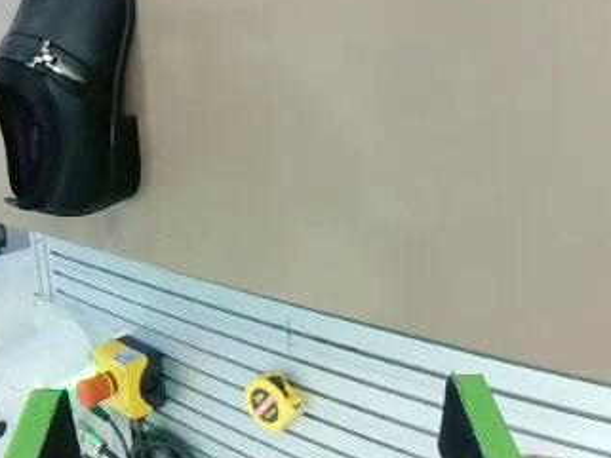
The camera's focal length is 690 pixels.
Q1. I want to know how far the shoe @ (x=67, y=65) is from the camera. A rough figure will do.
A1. 47 centimetres

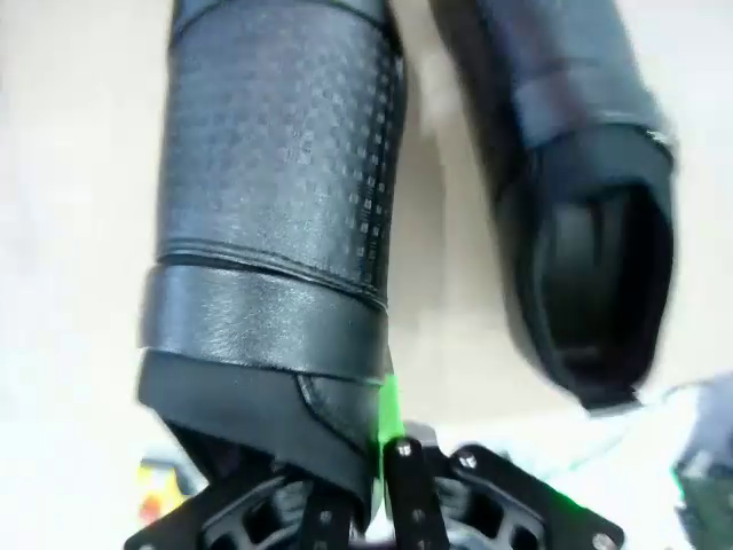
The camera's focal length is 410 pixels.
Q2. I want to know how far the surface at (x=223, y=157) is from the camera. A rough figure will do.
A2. 9 centimetres

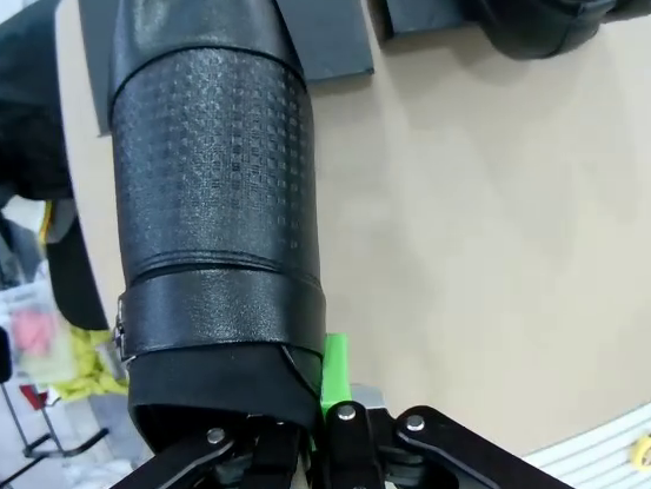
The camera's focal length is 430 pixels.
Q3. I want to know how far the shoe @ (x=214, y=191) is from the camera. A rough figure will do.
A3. 11 centimetres

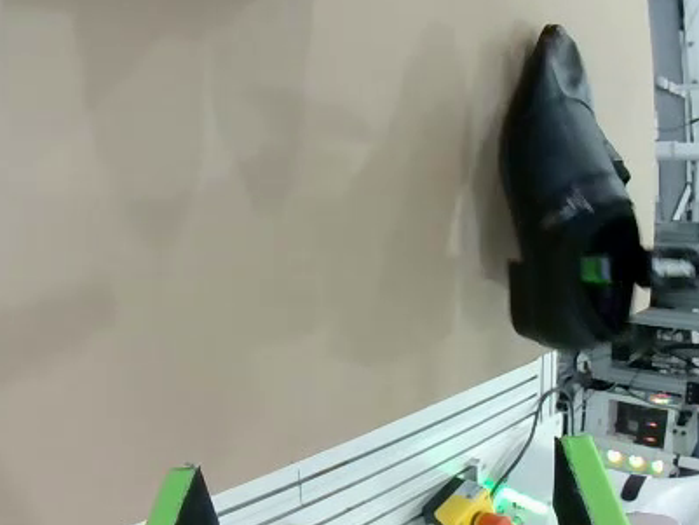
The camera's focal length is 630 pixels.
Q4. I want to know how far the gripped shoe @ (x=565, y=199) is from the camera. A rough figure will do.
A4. 48 centimetres

